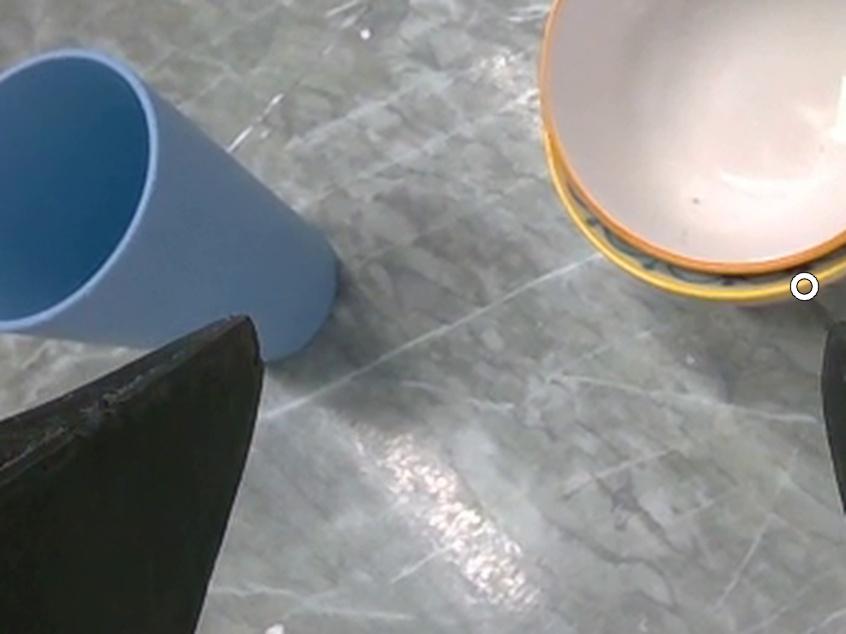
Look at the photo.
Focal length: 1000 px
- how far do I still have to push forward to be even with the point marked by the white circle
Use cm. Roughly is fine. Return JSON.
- {"value_cm": 8}
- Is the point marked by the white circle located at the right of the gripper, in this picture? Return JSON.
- {"value": true}
